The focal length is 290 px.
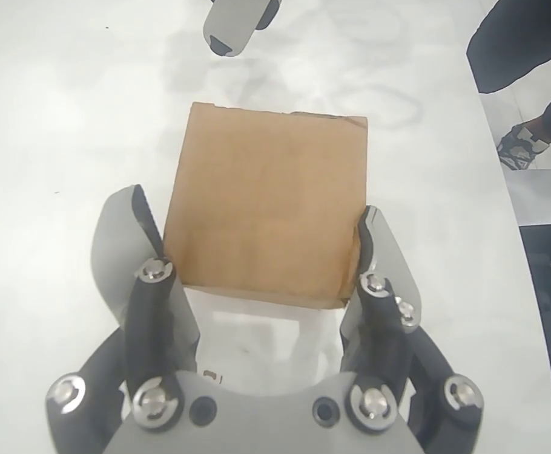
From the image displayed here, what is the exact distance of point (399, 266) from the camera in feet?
0.335

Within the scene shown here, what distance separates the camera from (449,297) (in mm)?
189

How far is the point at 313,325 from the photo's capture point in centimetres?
18.2

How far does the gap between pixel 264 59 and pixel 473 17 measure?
1546 mm

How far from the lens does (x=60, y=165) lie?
0.213m

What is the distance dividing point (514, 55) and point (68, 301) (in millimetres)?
1029

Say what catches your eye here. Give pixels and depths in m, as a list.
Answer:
- carton [267,205]: 0.120 m

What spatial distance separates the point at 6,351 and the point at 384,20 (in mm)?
403

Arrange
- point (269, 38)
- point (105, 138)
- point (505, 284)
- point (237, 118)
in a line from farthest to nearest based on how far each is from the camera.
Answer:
point (269, 38), point (105, 138), point (505, 284), point (237, 118)

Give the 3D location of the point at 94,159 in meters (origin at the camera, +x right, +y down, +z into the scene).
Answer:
(-0.141, -0.052, 0.215)

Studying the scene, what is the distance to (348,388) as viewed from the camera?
0.208 feet

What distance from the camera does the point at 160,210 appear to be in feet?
0.667

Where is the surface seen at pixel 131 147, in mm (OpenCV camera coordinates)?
(-113, -62, 218)

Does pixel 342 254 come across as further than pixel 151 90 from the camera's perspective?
No

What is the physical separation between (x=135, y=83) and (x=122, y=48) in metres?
0.048

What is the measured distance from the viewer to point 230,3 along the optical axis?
0.121m

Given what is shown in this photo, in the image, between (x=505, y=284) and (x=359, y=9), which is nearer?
(x=505, y=284)

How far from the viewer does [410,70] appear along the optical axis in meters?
0.245
